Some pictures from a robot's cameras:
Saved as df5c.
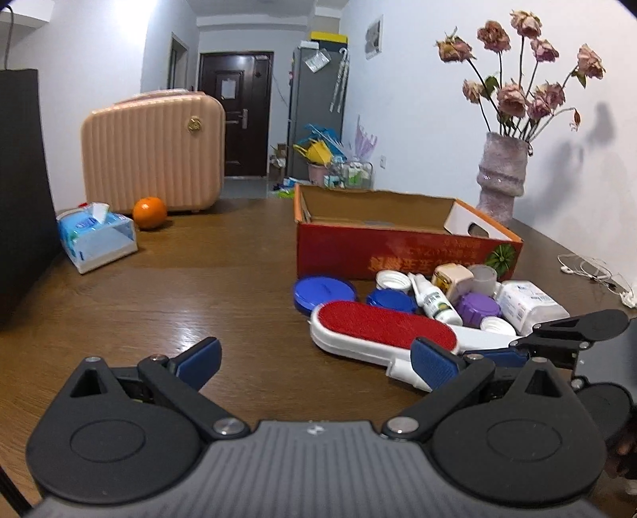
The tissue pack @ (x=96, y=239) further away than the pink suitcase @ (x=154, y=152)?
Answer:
no
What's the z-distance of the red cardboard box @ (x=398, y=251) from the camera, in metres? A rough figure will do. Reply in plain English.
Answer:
Looks like 0.35 metres.
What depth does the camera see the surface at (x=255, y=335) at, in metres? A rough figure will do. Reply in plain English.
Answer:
About 0.26 metres from the camera.
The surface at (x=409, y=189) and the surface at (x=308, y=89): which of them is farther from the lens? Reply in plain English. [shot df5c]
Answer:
The surface at (x=308, y=89) is further.
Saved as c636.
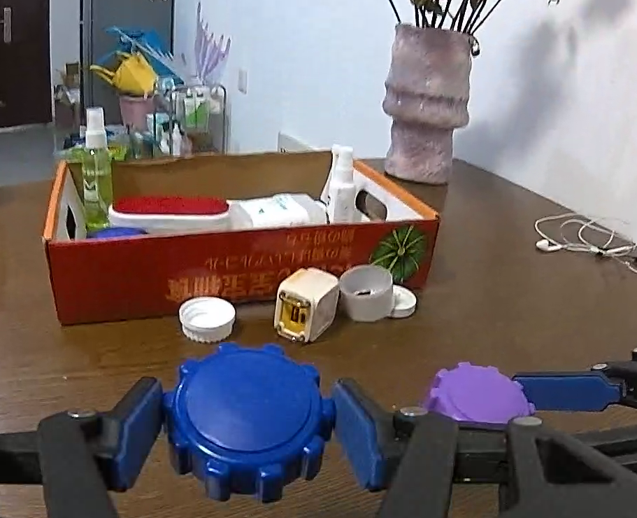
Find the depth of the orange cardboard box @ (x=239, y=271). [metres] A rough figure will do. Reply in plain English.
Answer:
The orange cardboard box @ (x=239, y=271) sits about 0.40 metres away.
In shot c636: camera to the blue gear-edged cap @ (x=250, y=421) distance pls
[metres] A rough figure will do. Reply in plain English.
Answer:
Roughly 0.13 metres.
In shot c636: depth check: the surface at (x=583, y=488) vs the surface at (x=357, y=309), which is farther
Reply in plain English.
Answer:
The surface at (x=357, y=309) is further.
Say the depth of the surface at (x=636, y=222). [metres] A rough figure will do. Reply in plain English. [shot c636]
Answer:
About 0.68 metres.
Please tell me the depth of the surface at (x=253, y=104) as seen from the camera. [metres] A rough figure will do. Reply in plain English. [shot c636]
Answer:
The camera is 1.94 metres from the surface at (x=253, y=104).
